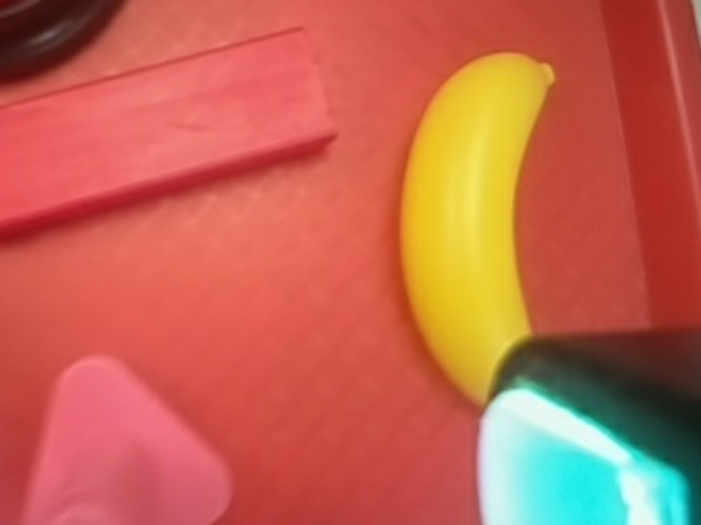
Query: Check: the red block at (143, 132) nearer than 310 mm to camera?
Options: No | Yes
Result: Yes
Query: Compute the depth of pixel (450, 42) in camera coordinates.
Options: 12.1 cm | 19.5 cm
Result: 19.5 cm
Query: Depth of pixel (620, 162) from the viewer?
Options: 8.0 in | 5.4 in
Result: 8.0 in
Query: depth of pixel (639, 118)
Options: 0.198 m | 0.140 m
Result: 0.198 m
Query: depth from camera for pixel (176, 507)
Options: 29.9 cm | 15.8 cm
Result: 15.8 cm
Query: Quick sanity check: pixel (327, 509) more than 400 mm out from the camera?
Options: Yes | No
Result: No
